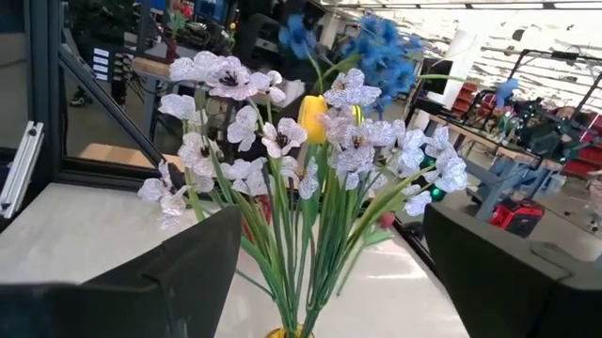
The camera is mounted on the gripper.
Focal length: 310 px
1. What depth would a depth sensor at the camera report for the yellow tulip located at x=313, y=116?
About 26.0 cm
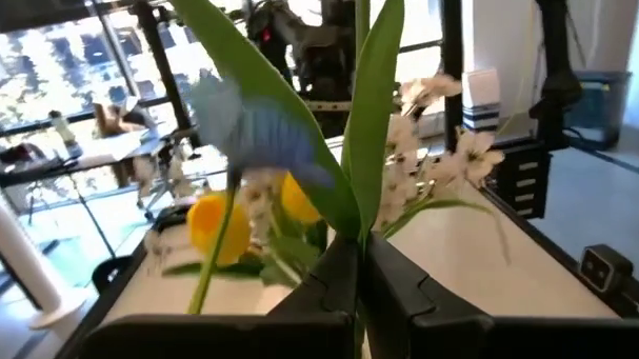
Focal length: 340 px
2. What depth would a depth sensor at the camera report for the spot at x=525, y=271?
About 49.2 cm
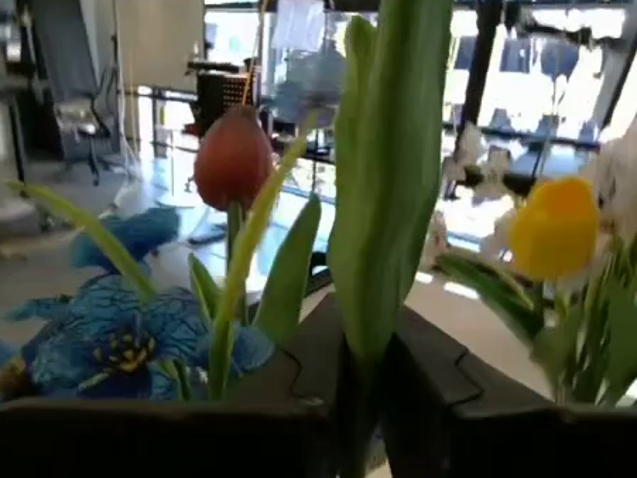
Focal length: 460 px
3. What depth would a depth sensor at the camera report for the spot at x=427, y=378?
About 6.7 cm
